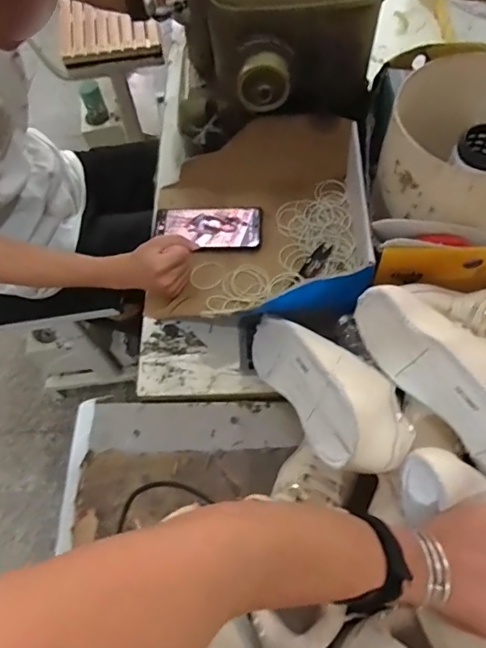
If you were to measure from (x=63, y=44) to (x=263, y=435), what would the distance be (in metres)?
1.336

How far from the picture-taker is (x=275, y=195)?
0.732 metres

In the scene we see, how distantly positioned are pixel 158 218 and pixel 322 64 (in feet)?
1.040

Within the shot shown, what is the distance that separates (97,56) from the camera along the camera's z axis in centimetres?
132.6

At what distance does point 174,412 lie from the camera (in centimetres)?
61.1

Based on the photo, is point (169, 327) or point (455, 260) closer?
point (455, 260)

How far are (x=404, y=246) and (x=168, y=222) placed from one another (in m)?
0.359

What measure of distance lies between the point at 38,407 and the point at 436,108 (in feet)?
4.275

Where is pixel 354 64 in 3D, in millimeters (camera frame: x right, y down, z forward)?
(149, -347, 625)

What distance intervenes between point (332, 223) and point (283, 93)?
199 millimetres

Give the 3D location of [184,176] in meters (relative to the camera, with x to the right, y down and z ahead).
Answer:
(-0.094, -0.235, 0.743)

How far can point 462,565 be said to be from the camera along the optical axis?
0.379 m

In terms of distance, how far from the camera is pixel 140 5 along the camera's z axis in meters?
0.646

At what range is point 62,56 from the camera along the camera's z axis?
4.327 feet

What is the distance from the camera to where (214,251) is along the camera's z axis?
69.8cm

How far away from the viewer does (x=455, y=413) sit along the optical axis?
17.53 inches

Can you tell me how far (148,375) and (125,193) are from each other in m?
0.709

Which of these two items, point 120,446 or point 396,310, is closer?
point 396,310

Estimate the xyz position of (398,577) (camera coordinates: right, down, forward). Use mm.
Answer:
(112, 183, 337)

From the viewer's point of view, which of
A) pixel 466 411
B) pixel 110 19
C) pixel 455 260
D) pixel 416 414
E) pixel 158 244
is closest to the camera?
pixel 466 411

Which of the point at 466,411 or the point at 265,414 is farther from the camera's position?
the point at 265,414

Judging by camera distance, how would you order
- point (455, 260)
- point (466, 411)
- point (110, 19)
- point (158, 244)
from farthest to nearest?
1. point (110, 19)
2. point (158, 244)
3. point (455, 260)
4. point (466, 411)

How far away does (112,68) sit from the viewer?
1.389 metres
